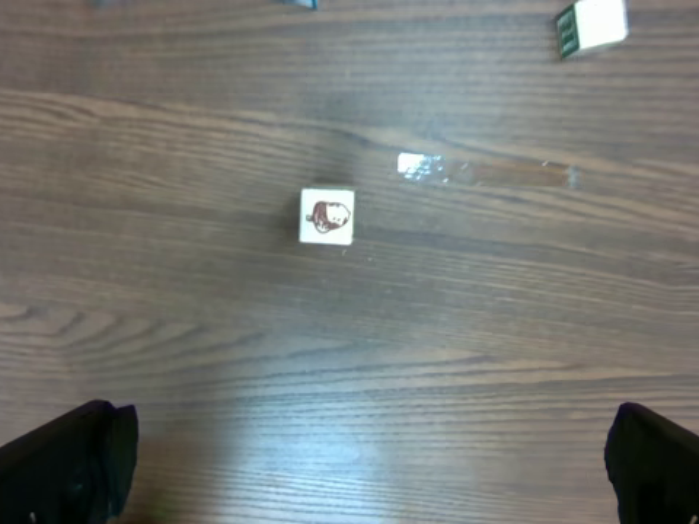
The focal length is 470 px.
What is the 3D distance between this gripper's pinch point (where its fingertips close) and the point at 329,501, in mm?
347

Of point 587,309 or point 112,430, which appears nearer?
point 112,430

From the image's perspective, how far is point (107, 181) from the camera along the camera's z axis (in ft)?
1.151

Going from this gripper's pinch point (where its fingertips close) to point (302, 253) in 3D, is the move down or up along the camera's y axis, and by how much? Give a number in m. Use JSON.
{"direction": "up", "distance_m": 0.040}

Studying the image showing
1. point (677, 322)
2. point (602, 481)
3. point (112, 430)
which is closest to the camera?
point (112, 430)

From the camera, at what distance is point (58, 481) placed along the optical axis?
75mm

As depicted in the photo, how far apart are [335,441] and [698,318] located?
12.13 inches

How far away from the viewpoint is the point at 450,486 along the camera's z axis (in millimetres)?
396

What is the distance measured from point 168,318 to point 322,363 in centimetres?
12.6

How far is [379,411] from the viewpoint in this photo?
1.259 feet

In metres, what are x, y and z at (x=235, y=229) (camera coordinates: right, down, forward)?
(-0.086, -0.025, 0.358)

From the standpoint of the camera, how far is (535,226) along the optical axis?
358 mm

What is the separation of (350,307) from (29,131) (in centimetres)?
26.9

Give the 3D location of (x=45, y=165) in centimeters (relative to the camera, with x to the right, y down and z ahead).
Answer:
(-22.4, -7.1, 34.9)

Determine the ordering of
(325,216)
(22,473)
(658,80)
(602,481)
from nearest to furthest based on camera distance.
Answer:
(22,473)
(325,216)
(658,80)
(602,481)

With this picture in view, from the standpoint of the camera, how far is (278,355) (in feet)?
1.232

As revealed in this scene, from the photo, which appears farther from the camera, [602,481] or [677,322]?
[602,481]

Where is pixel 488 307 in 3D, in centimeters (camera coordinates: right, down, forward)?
(10.9, 3.6, 36.9)

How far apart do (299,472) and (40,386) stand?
220 millimetres

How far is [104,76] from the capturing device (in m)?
0.338

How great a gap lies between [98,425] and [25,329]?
354mm

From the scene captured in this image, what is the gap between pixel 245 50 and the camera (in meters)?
0.336

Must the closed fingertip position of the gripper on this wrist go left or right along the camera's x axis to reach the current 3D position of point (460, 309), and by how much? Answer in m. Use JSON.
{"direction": "right", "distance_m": 0.087}

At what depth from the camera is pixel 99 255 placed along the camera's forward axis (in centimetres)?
36.0

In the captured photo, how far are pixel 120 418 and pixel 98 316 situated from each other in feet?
1.033

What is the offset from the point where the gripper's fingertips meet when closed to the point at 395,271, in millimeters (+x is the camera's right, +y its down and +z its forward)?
(35, -27, 269)

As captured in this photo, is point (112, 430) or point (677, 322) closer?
point (112, 430)
